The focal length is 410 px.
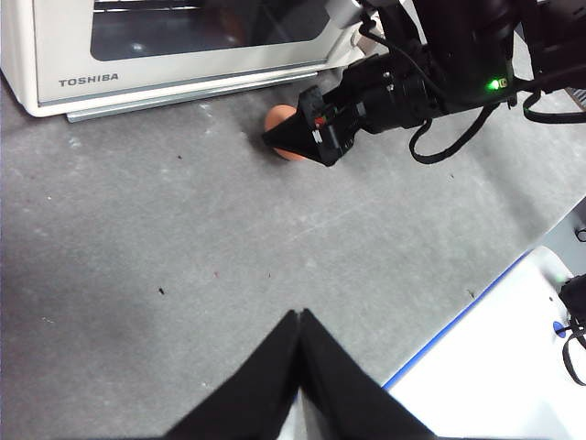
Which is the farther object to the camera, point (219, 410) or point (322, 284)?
point (322, 284)

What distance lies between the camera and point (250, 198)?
376 millimetres

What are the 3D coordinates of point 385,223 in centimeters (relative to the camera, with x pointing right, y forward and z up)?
(9.1, 43.9, -0.3)

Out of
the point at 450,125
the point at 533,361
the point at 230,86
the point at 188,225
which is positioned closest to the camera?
the point at 188,225

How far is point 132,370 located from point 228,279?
94mm

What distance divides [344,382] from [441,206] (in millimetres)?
445

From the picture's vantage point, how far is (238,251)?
345 millimetres

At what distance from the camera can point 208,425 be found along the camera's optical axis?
0.219ft

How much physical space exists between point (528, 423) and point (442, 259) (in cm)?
17.3

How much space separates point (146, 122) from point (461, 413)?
37.7 centimetres

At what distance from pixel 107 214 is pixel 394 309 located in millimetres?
260

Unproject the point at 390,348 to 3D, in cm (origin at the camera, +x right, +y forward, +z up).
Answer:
(8.0, 36.7, -11.3)

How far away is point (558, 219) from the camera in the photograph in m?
0.603

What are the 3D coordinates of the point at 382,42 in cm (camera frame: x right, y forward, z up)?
(6.3, 31.8, 13.5)

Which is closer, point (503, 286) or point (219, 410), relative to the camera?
point (219, 410)

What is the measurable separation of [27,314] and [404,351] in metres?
0.291

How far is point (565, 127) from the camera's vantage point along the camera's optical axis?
30.29 inches

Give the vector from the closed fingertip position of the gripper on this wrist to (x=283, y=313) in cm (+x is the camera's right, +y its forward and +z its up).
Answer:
(-1.4, 21.4, -4.6)

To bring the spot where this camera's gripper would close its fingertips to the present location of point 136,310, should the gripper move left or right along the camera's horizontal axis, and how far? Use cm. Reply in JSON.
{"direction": "left", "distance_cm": 11.4}

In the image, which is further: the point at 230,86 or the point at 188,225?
the point at 230,86

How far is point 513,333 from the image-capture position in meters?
0.446

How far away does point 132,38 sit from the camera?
284mm

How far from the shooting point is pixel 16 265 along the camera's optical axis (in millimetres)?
269

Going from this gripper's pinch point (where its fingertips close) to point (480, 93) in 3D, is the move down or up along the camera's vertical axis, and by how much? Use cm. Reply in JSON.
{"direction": "up", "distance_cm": 12.0}

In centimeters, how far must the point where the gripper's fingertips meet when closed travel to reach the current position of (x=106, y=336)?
20.2

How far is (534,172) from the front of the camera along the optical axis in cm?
63.5

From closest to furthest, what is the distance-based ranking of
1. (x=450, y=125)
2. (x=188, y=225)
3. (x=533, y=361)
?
(x=188, y=225) → (x=533, y=361) → (x=450, y=125)
